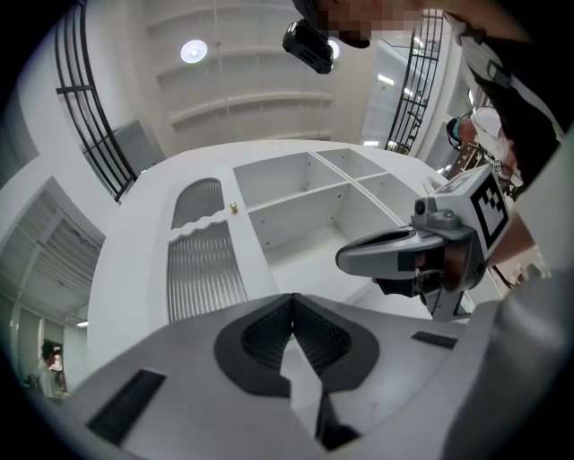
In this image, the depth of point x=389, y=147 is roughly 332.7 centimetres.
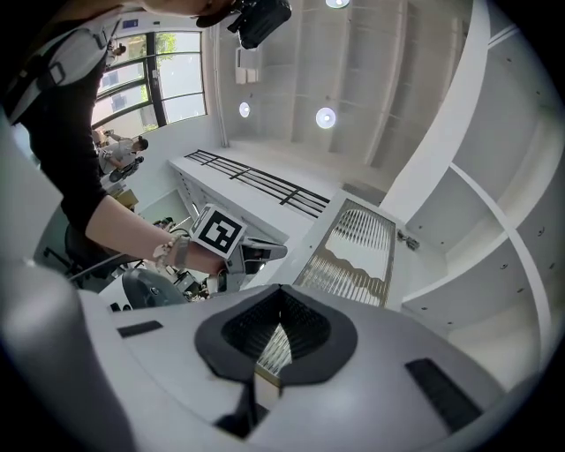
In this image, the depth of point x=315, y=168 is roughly 358.2 centimetres.
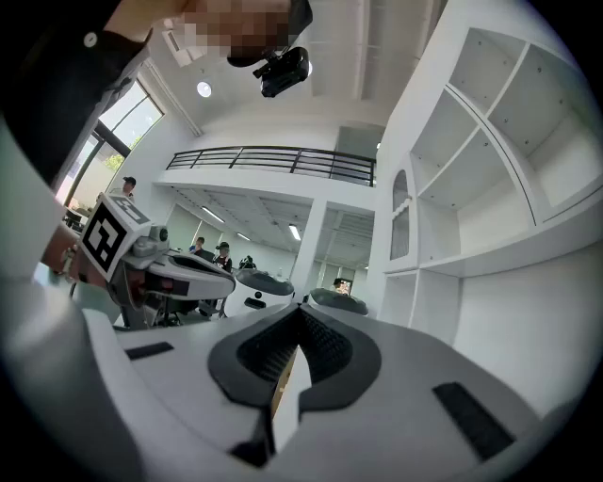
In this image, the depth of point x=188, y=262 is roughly 16.5 centimetres.
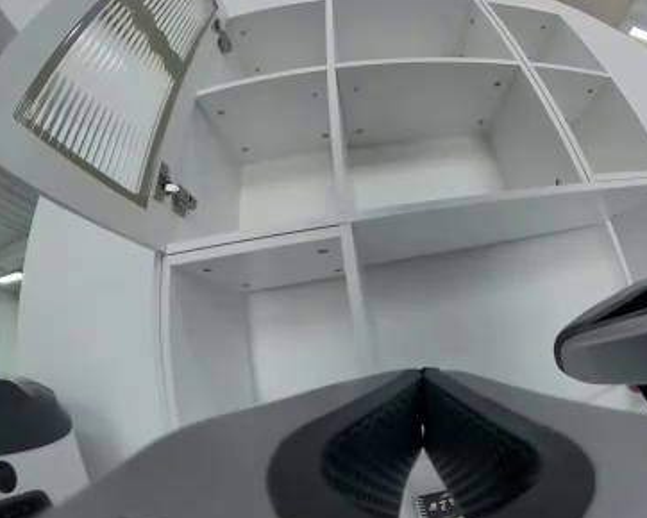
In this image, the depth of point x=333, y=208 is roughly 62.7 centimetres.
